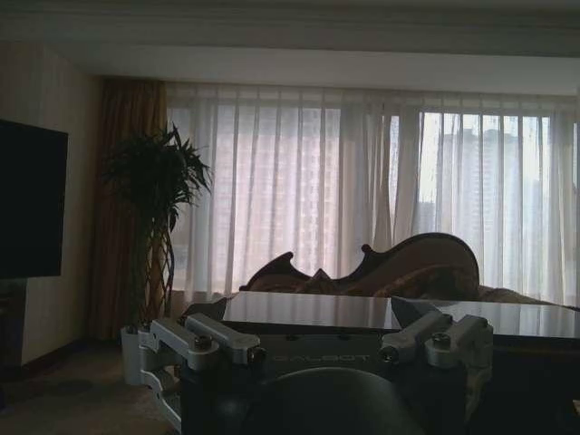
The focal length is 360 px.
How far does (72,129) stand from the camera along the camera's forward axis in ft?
8.829

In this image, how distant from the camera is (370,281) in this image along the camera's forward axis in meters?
2.494

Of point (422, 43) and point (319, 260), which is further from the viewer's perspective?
point (319, 260)

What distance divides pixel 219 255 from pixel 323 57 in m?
1.808

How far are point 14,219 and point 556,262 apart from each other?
412.5 centimetres

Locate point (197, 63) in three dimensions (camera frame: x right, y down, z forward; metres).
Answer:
(-0.692, -1.160, 2.614)

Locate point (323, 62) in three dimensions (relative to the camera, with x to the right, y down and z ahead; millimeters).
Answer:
(230, -1123, 2505)

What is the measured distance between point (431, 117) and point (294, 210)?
148.9 centimetres

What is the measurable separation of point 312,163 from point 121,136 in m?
1.641

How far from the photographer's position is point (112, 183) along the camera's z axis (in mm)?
2982

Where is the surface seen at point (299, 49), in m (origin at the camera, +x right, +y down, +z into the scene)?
(0.053, -1.119, 2.310)

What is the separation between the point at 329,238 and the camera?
10.315 feet

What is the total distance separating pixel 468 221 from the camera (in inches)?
123.94

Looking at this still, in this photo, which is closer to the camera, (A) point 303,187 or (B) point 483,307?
(B) point 483,307

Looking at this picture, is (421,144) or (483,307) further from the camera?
(421,144)

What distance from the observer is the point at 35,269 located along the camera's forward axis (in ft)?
7.125

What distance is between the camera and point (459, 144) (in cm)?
318.4

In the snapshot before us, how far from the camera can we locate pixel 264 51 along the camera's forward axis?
234.9 cm

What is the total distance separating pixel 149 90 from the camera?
3043mm

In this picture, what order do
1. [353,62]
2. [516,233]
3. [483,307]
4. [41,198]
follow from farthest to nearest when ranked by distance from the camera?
[516,233] > [353,62] > [41,198] > [483,307]

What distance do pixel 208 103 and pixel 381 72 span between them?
151.4 cm

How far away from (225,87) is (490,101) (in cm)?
238.1

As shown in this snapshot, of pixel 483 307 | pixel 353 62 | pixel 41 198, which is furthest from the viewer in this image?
pixel 353 62
